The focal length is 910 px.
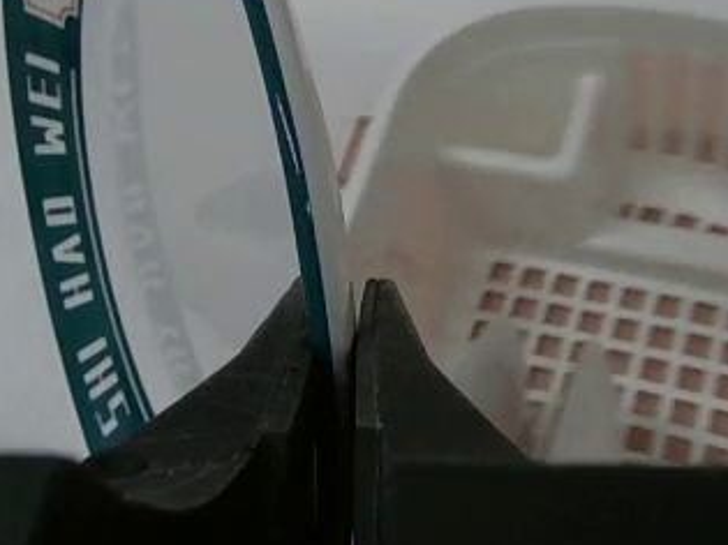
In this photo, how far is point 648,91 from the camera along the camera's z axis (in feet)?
1.762

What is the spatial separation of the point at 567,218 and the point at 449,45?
0.132 metres

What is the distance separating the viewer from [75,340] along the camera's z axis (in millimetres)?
273

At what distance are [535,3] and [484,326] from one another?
211 mm

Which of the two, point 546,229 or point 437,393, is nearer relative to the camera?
point 437,393

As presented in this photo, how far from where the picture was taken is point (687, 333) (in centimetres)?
55.9

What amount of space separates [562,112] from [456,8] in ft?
0.701

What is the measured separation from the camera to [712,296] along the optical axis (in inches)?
22.16

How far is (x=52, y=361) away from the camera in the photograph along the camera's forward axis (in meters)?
0.684

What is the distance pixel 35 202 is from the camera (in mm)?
274

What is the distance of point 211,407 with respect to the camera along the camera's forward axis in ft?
0.304

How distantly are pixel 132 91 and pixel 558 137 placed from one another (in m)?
0.383

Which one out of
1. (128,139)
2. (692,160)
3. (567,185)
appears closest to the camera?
(128,139)

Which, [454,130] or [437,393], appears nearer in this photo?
[437,393]

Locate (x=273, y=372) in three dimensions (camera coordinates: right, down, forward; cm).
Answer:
(-1.0, 1.1, 10.1)

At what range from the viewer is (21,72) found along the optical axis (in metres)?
0.259

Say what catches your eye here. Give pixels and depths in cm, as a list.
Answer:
- plate (142, 95): 22.6 cm

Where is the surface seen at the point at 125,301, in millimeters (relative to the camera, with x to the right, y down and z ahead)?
(-69, 8, 265)
